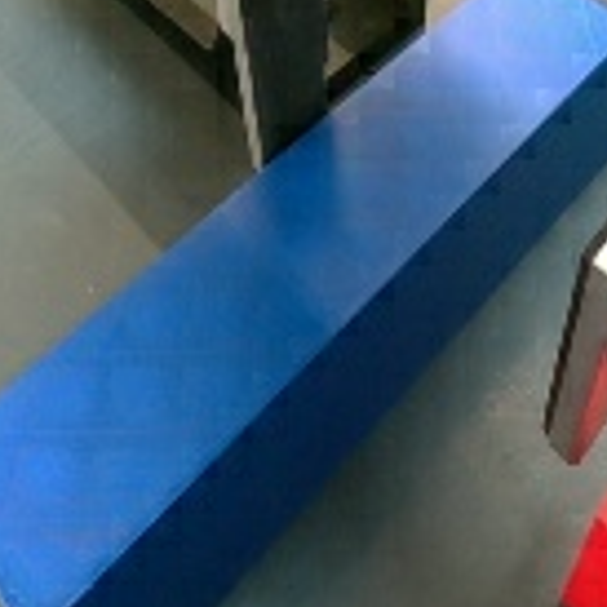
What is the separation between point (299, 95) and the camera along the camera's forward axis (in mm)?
168

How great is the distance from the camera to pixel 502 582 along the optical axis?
0.143 meters

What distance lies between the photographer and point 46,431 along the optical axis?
129 millimetres

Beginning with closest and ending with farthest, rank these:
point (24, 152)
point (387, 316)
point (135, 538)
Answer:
point (135, 538) < point (387, 316) < point (24, 152)

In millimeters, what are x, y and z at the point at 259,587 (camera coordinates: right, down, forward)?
(-10, 46, 148)

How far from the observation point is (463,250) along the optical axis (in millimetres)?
159

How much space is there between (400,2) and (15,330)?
0.145 metres

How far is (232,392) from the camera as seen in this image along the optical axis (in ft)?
0.427

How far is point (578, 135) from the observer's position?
179 millimetres

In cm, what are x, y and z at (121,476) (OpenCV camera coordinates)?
(-3.2, 2.3, 12.3)

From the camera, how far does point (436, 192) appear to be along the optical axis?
152mm

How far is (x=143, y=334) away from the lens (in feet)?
0.454

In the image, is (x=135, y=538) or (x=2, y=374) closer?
(x=135, y=538)

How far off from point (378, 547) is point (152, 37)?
16.2 centimetres

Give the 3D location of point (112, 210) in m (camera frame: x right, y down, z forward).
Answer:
(-0.054, -0.020, 0.211)

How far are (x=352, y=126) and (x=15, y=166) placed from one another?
0.114 meters

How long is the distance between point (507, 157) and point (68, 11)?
0.174 metres

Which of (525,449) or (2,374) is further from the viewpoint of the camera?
(2,374)

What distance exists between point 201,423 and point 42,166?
122 millimetres

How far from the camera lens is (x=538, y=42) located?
175 millimetres

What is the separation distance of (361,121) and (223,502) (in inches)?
2.91

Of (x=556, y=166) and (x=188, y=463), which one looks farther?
(x=556, y=166)

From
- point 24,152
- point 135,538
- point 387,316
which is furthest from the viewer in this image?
point 24,152
